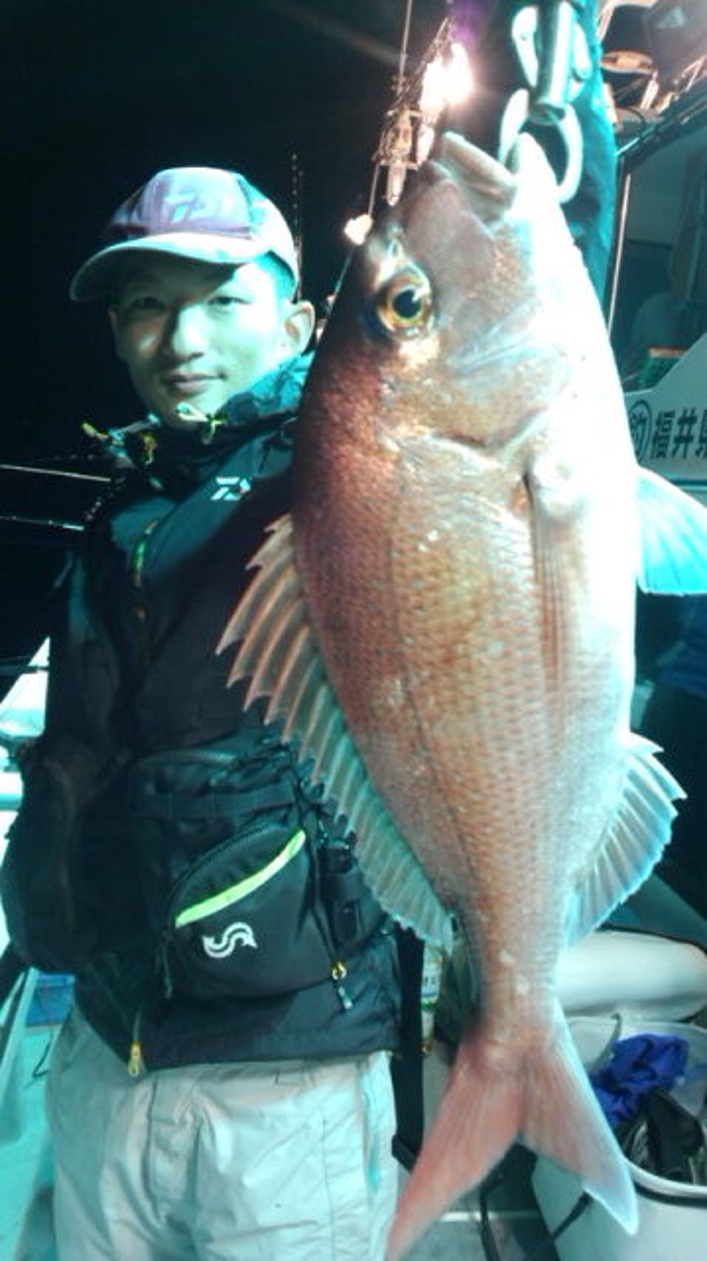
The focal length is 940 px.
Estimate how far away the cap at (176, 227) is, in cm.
85.0
